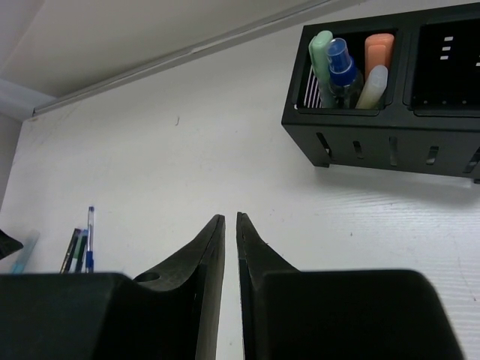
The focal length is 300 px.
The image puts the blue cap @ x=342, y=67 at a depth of 251 mm.
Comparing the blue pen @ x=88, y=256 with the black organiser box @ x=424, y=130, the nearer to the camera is the black organiser box.
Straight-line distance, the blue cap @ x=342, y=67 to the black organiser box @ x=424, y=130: 84 mm.
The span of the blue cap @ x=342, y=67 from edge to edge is 19 mm.
